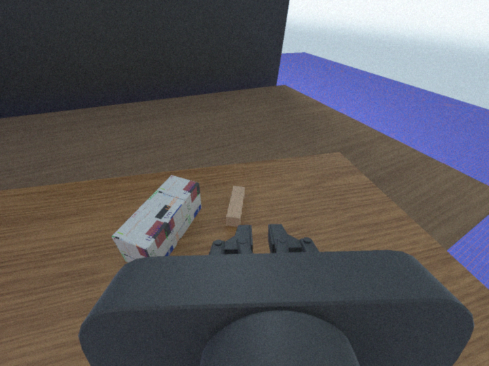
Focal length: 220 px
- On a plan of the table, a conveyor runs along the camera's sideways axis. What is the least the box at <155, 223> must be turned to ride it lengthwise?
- Approximately 71 degrees.
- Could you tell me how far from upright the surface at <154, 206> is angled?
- Approximately 90 degrees.
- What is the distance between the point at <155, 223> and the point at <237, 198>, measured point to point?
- Approximately 11.4 cm.
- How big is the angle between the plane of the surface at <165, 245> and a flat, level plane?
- Approximately 90 degrees.
